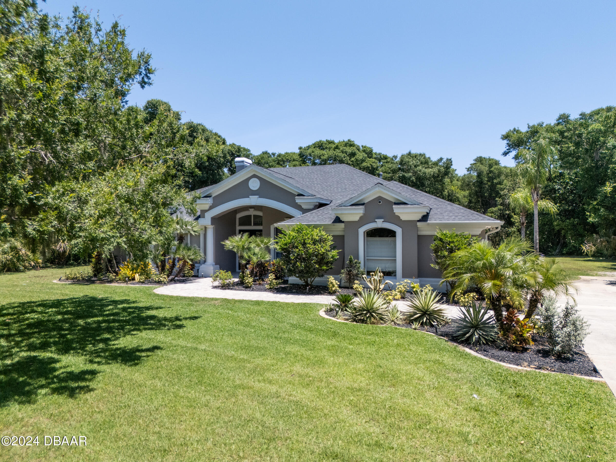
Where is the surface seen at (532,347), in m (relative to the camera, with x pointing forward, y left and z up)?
(7.76, -4.83, -2.51)

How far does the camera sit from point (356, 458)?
12.9 ft

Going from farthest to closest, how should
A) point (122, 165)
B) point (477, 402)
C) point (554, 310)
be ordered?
point (122, 165), point (554, 310), point (477, 402)

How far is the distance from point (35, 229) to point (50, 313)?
5.06m

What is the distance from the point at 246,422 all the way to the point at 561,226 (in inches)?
1756

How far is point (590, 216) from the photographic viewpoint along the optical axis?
3416 centimetres

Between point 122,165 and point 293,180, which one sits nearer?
point 122,165

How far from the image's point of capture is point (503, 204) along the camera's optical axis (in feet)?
143

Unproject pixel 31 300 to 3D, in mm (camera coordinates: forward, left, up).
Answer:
(12891, 9851, -2496)

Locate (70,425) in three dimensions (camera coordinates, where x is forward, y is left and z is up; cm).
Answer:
(461, 304, -248)

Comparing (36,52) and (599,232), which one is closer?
(36,52)

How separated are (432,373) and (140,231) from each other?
23.2ft

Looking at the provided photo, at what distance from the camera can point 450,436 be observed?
4.33 metres

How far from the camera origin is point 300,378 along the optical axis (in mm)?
6047

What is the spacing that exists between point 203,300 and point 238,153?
33.3m

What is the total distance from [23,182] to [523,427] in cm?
911

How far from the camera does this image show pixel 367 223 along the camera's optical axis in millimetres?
15406

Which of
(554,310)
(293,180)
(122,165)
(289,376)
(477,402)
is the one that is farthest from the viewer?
(293,180)

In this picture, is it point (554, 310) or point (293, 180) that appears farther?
point (293, 180)

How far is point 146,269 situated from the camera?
17984 millimetres

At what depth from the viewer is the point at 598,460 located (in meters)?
3.93

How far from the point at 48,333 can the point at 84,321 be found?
118cm

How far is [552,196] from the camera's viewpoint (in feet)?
133
